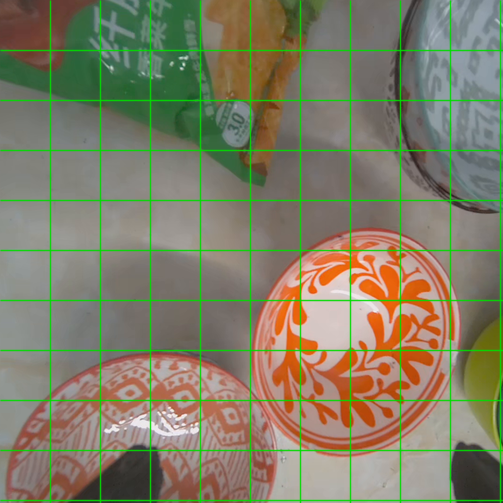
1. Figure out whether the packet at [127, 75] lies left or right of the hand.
Pretty sure it's left.
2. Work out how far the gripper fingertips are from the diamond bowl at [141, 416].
approx 0.14 m
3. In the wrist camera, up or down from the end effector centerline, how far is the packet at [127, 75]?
I'd say 0.10 m up.
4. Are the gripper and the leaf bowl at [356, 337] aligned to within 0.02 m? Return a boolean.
False
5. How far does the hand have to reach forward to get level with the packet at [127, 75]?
Still 0.10 m.
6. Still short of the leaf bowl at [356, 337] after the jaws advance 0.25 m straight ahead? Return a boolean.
False
